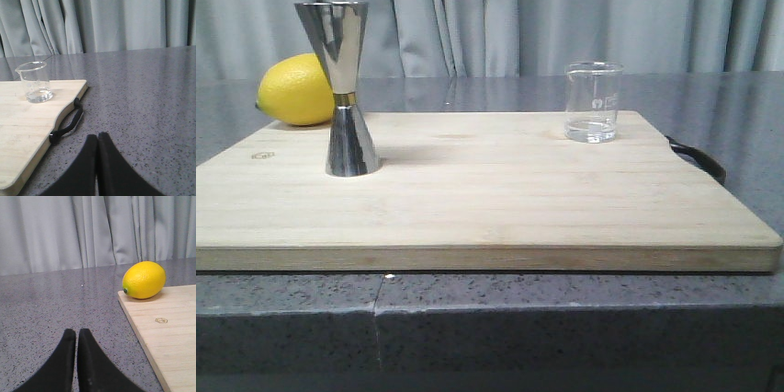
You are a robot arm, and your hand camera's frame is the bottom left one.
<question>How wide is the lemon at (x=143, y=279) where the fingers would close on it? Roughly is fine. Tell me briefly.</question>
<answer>It measures about 8 cm.</answer>
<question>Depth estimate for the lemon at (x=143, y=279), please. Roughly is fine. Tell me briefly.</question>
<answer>Roughly 35 cm.</answer>
